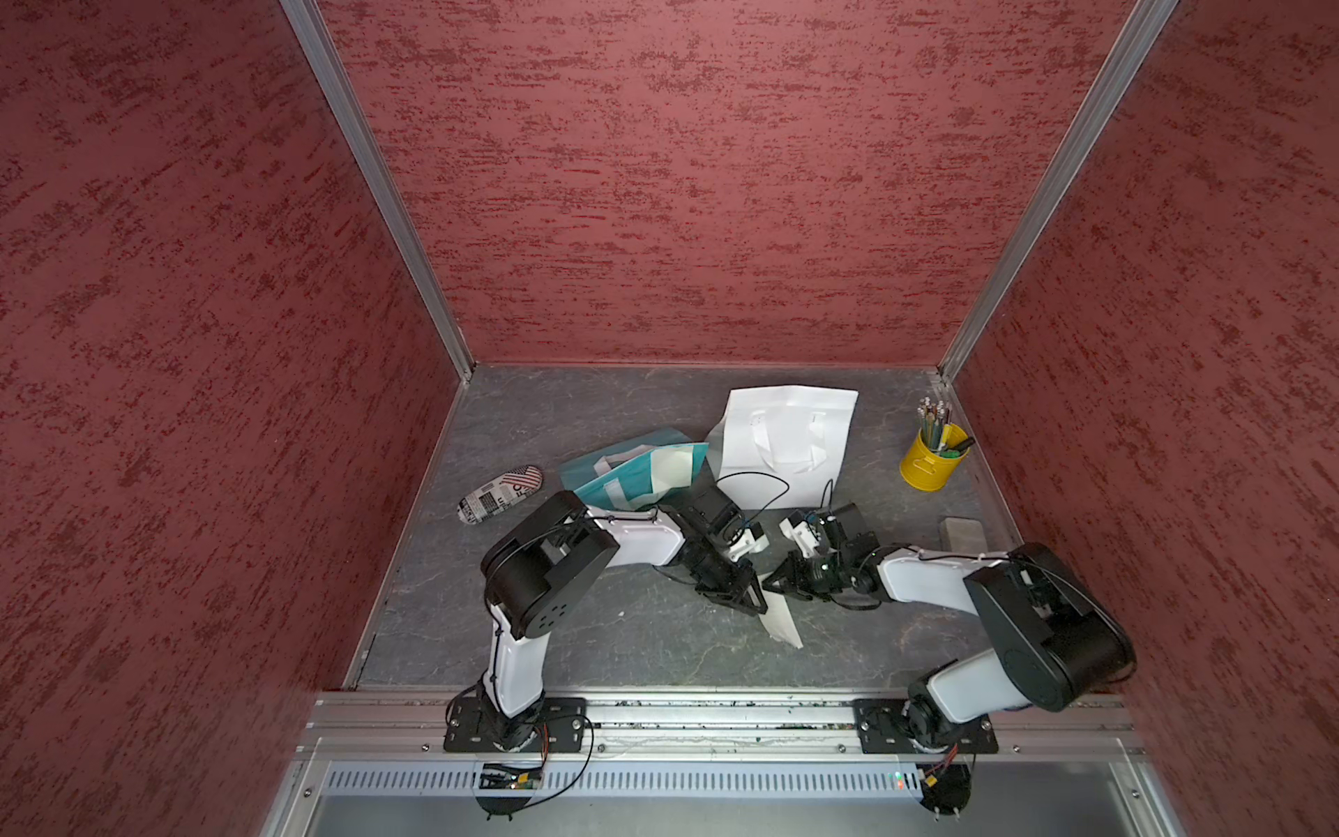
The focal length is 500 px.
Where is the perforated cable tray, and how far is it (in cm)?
(337, 780), 71.5 cm
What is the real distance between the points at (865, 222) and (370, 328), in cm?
93.2
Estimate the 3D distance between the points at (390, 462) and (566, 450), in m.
0.329
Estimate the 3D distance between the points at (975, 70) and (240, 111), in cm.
102.7
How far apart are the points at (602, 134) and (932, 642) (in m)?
1.012
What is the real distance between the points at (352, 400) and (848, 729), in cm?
95.5
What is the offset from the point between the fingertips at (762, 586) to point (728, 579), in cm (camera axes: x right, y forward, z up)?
-6.8, -9.5, 4.3
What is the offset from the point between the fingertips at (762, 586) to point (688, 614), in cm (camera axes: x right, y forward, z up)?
-13.1, -2.3, -4.0
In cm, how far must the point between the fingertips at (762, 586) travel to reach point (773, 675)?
14.2
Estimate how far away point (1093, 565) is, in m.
0.834
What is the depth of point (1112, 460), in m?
0.797
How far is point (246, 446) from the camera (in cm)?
64.3
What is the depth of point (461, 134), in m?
0.852
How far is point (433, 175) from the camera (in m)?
0.906
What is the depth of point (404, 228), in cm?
95.9
